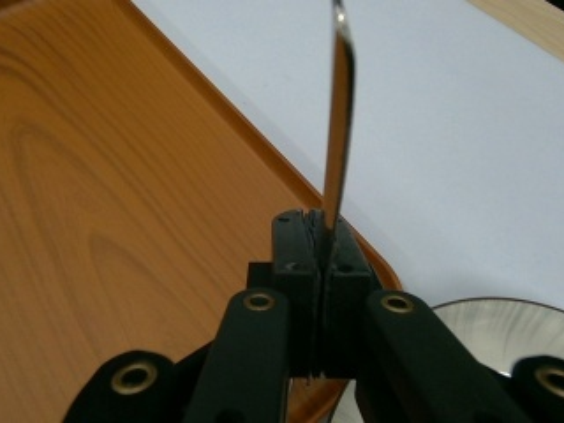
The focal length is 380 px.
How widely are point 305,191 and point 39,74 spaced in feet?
0.70

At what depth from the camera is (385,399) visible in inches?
2.61

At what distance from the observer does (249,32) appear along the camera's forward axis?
1.001 feet

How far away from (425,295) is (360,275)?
0.16 m

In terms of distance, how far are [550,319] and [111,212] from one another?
0.24m

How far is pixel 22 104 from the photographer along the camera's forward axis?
25.8cm

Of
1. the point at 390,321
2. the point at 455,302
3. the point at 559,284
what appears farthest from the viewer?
the point at 559,284

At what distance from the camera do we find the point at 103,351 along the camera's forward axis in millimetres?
189

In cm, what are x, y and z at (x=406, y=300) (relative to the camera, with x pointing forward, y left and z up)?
(7.2, -2.3, -1.7)

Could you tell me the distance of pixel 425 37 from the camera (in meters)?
0.31

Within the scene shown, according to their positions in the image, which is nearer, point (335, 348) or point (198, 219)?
point (335, 348)

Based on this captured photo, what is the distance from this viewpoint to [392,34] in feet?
1.03

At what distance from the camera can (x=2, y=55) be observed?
27.9cm

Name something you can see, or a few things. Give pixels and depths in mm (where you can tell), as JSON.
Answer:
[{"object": "plate", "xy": [512, 335], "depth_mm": 190}, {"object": "metal spoon", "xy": [341, 113]}]

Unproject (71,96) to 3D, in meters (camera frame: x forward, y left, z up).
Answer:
(0.264, 0.149, 0.082)

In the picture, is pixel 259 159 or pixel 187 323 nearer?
pixel 187 323

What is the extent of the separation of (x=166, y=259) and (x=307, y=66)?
7.06 inches

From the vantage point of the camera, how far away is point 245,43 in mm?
299
